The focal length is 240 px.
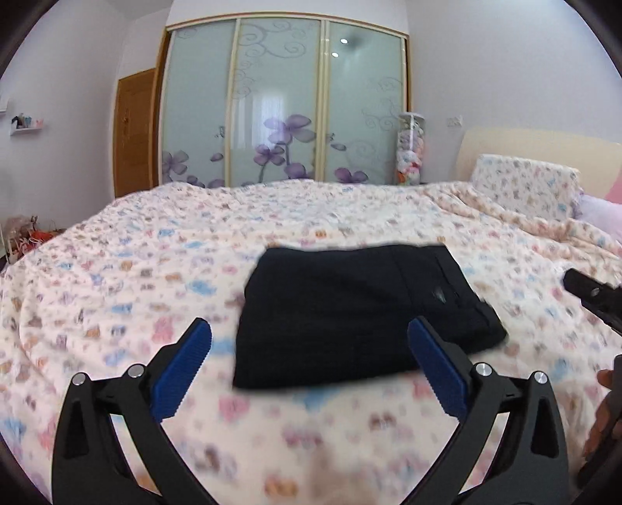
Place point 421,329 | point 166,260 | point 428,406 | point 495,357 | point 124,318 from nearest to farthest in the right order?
point 421,329, point 428,406, point 495,357, point 124,318, point 166,260

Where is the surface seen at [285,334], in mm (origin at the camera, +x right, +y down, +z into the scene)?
(-23, 72, 205)

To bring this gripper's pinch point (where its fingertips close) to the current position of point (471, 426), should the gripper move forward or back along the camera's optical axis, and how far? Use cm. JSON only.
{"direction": "back", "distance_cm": 9.2}

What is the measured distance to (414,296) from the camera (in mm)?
270

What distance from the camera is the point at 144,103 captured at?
190.5 centimetres

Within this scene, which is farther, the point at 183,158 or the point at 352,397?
the point at 183,158

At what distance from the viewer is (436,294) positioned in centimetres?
27.2

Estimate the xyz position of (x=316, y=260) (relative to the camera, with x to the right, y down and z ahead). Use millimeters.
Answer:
(8, 8, 311)

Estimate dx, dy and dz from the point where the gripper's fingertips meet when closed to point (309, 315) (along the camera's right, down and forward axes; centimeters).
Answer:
(-0.1, 2.8, 10.8)

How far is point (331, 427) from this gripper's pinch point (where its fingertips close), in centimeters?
10.3

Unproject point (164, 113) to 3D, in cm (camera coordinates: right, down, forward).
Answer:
(-141.3, -135.9, 169.3)

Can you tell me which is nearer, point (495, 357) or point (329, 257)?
point (495, 357)

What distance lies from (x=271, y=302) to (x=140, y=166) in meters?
2.94

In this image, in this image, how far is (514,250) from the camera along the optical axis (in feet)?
1.57

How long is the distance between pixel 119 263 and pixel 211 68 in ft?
7.24

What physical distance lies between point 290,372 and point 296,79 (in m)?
2.32

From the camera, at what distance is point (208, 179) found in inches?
79.79

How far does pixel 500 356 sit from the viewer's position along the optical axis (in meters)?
0.20

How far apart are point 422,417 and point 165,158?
2530 mm

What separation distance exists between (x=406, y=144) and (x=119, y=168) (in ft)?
11.01

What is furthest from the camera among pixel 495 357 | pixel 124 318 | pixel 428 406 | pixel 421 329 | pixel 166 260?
pixel 166 260

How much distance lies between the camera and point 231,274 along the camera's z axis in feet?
1.21

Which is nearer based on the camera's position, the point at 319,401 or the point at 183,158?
the point at 319,401

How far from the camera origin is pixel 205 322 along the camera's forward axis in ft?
0.34

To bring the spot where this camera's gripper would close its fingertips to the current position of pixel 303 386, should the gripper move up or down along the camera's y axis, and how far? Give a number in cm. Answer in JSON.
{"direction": "down", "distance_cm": 8.0}

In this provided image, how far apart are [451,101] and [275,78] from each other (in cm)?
154.2

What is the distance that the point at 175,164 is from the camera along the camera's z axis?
6.295 ft
